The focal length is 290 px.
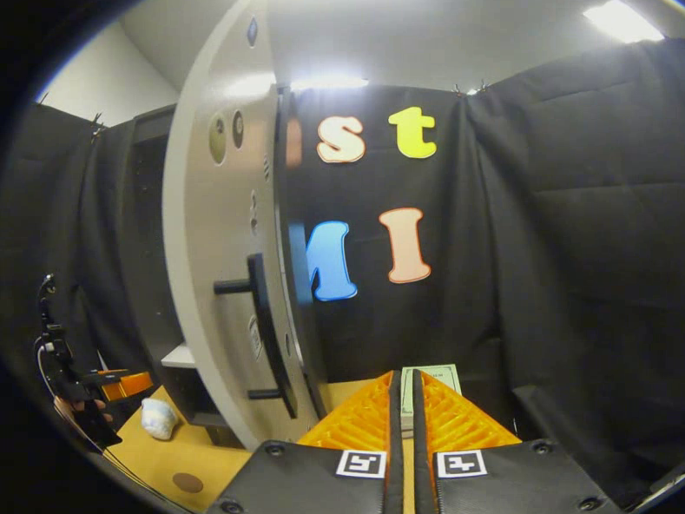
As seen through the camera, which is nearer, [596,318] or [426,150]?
[596,318]

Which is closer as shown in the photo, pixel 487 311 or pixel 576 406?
pixel 576 406

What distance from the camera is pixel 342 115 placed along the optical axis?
3.176 ft

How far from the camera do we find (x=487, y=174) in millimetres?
953

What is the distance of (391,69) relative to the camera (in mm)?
1015

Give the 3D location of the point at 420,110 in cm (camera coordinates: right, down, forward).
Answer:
(30.4, -72.9, 102.1)

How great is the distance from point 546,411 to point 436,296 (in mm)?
653

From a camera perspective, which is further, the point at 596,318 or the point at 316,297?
the point at 316,297

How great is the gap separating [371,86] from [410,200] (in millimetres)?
617

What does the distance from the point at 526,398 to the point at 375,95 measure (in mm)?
1449

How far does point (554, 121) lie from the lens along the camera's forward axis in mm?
644

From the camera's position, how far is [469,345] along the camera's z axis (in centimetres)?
93.8

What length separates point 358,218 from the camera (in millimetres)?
982

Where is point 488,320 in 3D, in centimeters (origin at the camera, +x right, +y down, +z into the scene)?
(54.1, 28.0, 91.7)

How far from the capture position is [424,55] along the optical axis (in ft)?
3.286

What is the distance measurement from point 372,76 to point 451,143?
521 mm

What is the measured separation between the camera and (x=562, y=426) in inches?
20.38

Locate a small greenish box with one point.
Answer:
(444,375)
